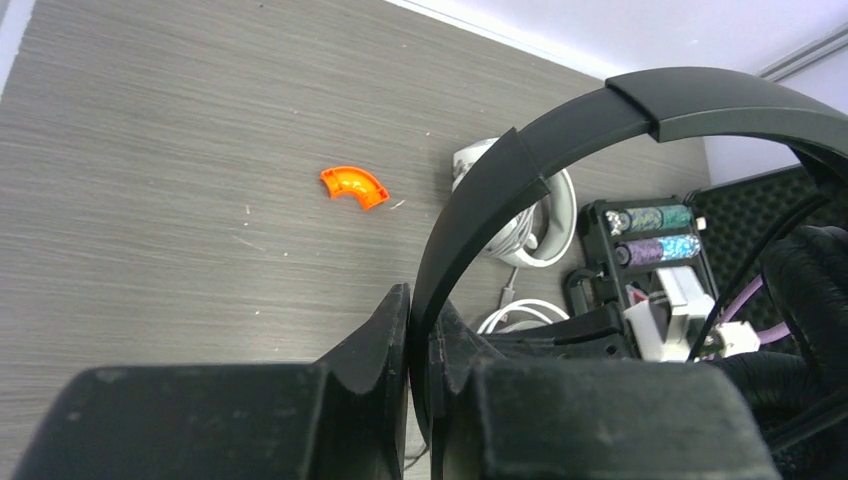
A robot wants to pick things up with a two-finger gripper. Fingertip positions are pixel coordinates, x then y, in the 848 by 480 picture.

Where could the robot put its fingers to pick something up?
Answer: [[352, 207], [354, 164]]

